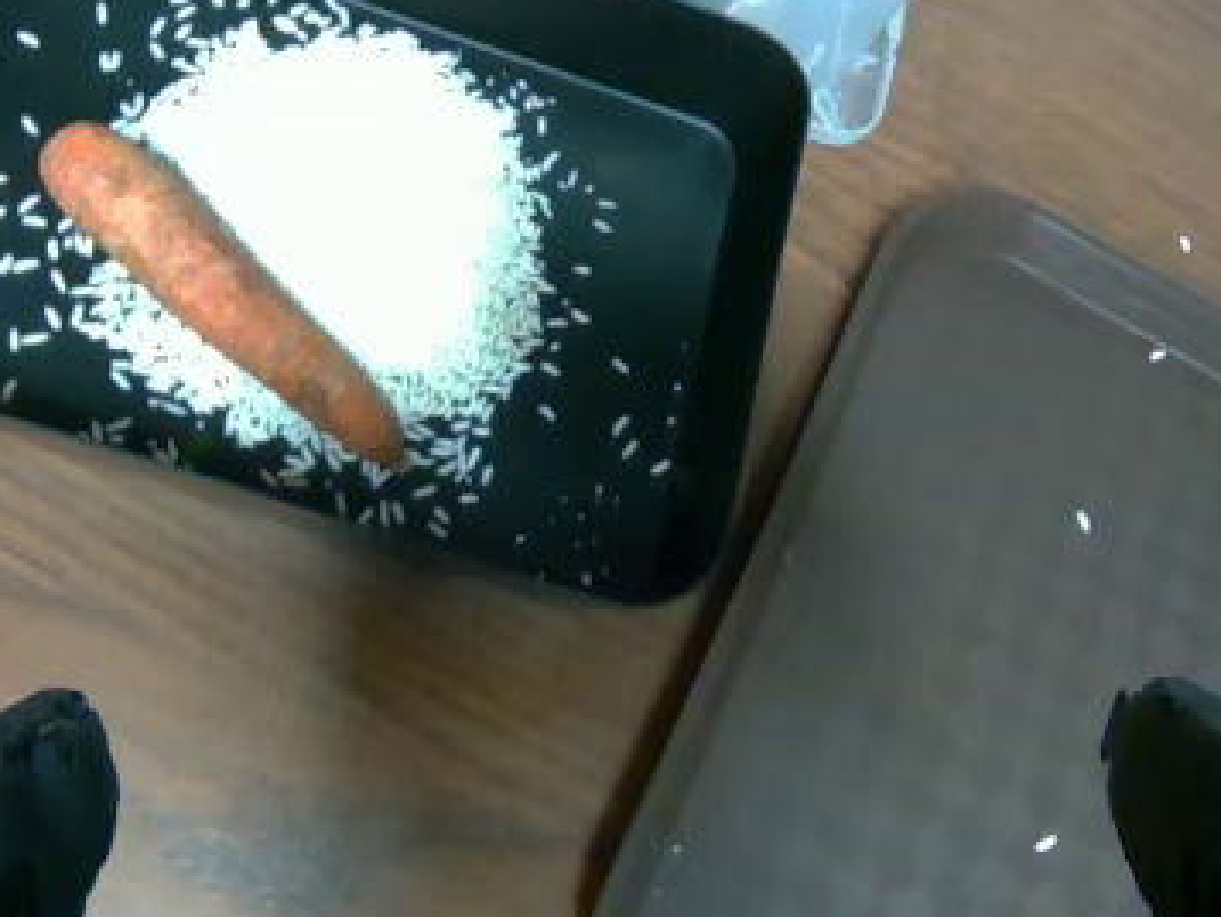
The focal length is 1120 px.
1. Please work out how wide the orange carrot is.
2.4 centimeters
2. What is the real-world size of the orange carrot at its longest?
A. 12.5 centimeters B. 56.7 centimeters C. 26.7 centimeters
A
